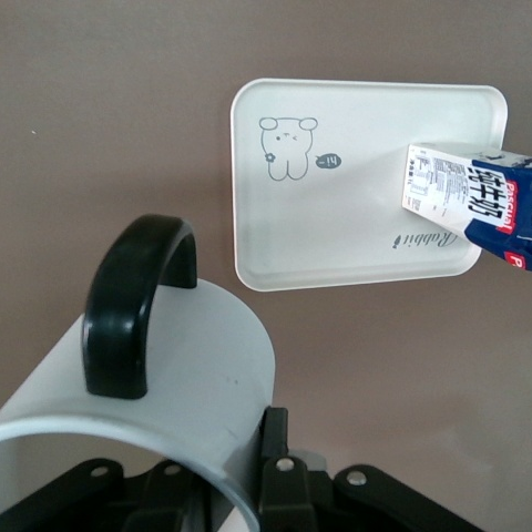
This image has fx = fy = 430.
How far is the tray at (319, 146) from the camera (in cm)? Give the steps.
Real size ≈ 22.1 cm
Edges: (369, 82), (369, 282)
Size in pixels = 282 - 82 = 200 px
Depth = focal length · real size / size in pixels = 430 · 22.1 / 200 = 47.5 cm
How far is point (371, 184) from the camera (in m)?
0.475
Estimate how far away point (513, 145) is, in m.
0.501
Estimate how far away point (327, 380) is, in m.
0.562
